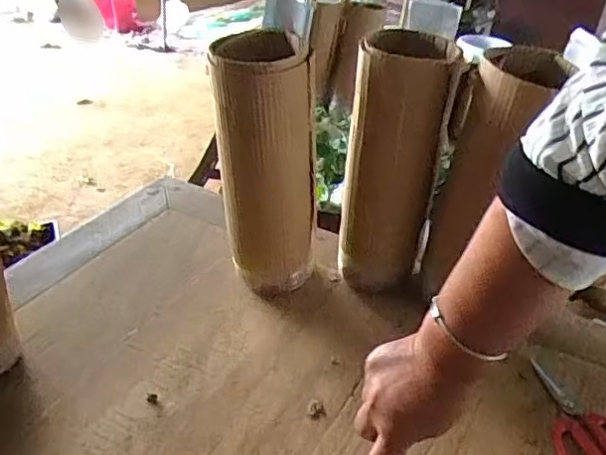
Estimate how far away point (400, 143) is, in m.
0.70
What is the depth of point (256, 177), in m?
0.68
